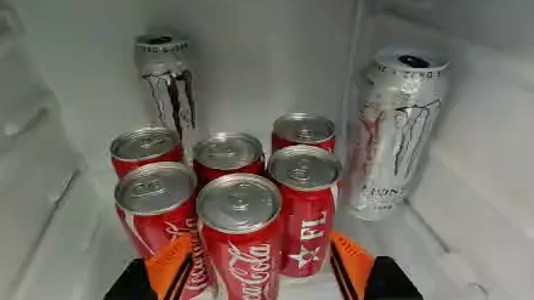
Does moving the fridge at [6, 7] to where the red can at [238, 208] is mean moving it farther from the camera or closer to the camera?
closer
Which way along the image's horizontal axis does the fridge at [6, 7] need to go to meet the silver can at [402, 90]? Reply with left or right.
right
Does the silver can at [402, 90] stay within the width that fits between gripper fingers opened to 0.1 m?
yes
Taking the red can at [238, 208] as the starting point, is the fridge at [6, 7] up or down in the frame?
up
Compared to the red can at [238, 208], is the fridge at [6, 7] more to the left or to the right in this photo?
left
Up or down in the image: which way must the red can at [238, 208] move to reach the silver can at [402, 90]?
up
